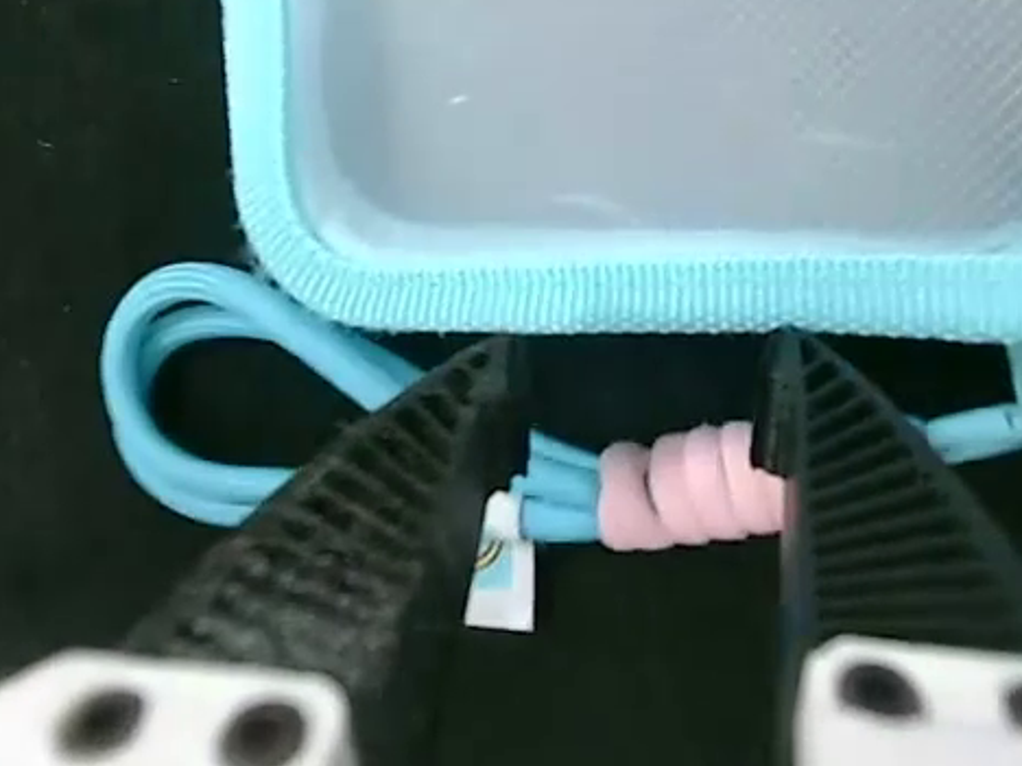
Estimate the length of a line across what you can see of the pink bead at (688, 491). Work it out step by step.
Actual size ≈ 1.7 cm
Edge pixels: (681, 433), (696, 545)
Size in pixels = √((696 - 681)² + (545 - 433)²) = 113 px
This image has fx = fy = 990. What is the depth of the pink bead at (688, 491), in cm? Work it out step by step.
Depth = focal length × actual size / size in pixels = 990 × 1.7 / 113 = 14.9 cm
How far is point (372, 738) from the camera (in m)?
0.078
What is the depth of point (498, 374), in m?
0.123
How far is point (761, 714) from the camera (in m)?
0.154
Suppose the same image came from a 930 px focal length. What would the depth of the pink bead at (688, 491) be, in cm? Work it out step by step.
Depth = focal length × actual size / size in pixels = 930 × 1.7 / 113 = 14.0 cm
